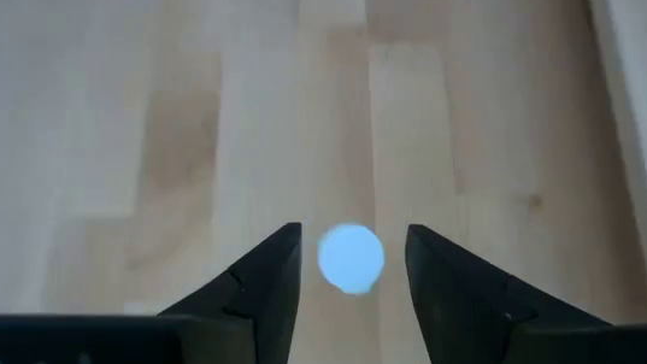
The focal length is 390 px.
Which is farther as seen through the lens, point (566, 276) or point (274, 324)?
point (566, 276)

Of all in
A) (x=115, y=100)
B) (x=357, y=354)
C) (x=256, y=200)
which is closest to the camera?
(x=357, y=354)

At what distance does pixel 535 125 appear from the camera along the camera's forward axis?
23.0 cm

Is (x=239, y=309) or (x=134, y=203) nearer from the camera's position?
(x=239, y=309)

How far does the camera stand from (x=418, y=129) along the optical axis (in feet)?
0.764

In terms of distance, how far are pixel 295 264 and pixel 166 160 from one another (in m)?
0.171

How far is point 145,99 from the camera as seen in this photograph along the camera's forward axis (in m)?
0.246

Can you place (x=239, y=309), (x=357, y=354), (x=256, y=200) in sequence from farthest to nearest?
(x=256, y=200), (x=357, y=354), (x=239, y=309)

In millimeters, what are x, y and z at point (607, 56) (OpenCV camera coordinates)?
(147, -65, 200)

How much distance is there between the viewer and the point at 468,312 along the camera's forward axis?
71mm

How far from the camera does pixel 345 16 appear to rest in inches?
10.03

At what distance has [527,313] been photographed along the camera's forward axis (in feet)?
0.199

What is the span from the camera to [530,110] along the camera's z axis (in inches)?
9.17

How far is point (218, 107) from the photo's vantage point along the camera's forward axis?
0.242 m

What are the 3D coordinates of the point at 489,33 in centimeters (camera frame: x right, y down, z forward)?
(10.6, -9.5, 24.8)

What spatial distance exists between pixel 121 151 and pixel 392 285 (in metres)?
0.180

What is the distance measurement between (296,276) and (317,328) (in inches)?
4.92

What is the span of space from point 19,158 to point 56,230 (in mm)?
56

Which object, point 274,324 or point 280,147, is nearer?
point 274,324

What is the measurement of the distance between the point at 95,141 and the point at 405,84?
0.196 metres

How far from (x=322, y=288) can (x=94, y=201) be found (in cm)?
14.4

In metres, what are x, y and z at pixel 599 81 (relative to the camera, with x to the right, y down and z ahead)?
(0.168, -0.061, 0.236)

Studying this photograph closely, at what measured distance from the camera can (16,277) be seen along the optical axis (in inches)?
8.66
